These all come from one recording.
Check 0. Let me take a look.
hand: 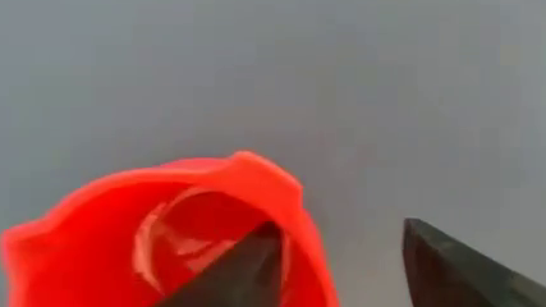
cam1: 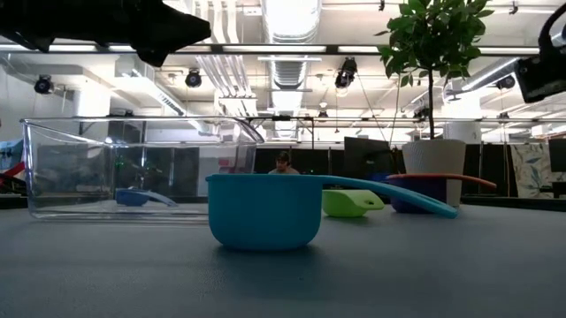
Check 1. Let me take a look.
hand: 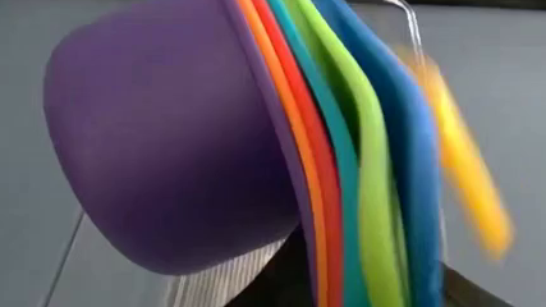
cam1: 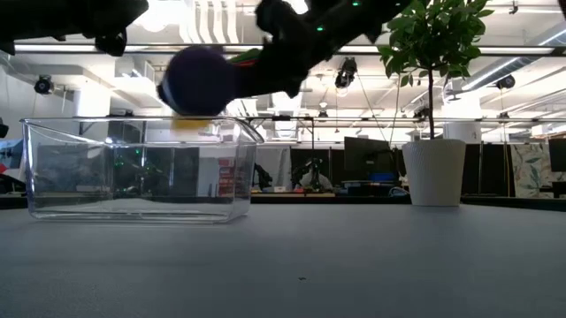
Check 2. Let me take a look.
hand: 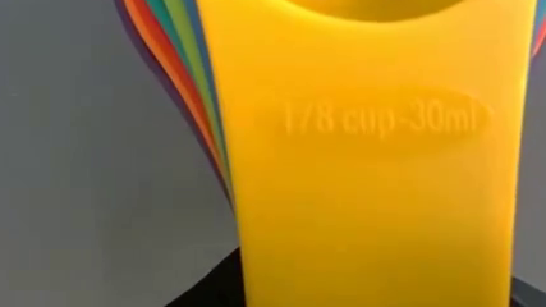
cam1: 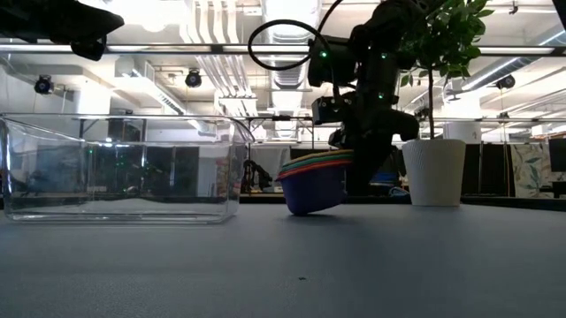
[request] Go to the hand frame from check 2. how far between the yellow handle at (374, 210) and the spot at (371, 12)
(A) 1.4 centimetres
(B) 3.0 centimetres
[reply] (B)
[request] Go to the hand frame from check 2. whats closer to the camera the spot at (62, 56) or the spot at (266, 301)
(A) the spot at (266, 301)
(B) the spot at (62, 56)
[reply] (A)
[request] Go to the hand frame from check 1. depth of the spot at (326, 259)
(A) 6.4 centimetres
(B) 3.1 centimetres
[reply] (A)
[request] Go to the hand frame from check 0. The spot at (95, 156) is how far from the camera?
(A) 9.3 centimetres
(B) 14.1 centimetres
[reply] (B)
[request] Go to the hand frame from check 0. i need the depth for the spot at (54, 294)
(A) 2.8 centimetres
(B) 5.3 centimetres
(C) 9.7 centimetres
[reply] (C)
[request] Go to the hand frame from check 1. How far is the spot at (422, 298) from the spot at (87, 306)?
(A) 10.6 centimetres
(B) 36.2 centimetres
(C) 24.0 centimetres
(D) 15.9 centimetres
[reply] (C)
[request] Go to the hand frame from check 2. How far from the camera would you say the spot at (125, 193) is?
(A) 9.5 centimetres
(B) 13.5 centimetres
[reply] (B)
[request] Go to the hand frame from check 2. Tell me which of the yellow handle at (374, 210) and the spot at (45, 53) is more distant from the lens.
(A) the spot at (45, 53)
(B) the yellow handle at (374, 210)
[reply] (A)
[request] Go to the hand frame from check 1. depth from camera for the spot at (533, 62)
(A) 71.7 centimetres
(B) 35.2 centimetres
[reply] (B)
